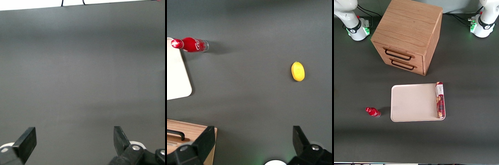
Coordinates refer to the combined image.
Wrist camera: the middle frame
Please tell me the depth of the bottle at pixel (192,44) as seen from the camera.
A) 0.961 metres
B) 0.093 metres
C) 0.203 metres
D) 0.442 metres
D
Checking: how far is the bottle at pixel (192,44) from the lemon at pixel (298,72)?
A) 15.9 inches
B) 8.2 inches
A
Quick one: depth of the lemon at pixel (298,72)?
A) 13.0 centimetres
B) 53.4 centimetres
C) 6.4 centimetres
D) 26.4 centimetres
B
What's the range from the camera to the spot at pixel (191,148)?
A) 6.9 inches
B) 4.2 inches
B
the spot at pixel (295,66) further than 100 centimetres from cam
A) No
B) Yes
A
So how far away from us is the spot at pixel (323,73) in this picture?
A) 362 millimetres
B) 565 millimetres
B
